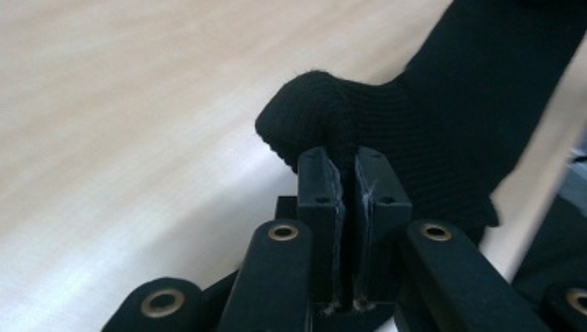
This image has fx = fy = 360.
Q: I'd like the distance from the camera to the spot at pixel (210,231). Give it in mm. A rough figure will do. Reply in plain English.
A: Close to 213 mm.
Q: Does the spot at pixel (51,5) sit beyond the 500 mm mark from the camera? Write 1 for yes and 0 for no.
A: 0
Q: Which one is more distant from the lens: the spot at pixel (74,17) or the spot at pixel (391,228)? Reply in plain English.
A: The farther one is the spot at pixel (74,17).
